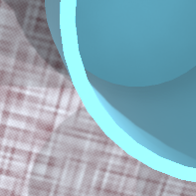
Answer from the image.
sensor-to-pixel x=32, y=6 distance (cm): 17.2
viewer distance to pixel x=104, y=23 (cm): 17.4
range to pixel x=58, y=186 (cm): 19.1
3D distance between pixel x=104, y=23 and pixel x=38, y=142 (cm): 5.5
